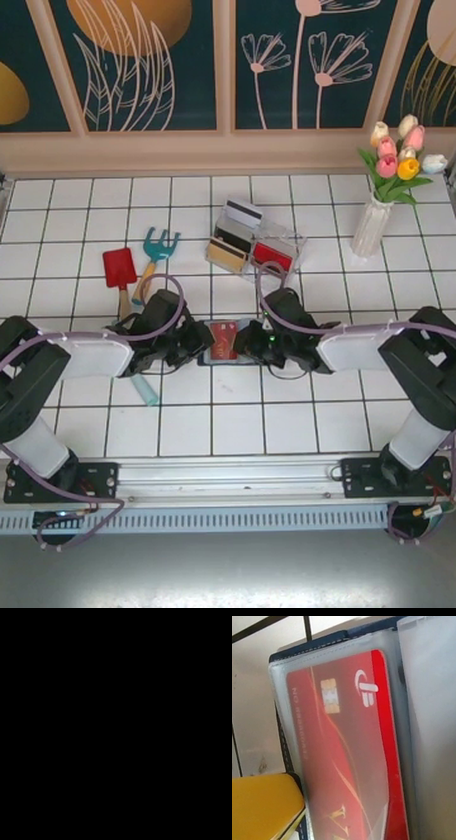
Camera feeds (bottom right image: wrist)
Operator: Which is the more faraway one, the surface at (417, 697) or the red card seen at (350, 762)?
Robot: red card seen at (350, 762)
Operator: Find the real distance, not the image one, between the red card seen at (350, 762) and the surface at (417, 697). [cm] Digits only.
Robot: 3.4
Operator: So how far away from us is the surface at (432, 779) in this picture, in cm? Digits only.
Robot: 7.9
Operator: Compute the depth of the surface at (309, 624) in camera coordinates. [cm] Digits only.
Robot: 12.9
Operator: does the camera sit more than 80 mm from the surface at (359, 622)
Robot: Yes.
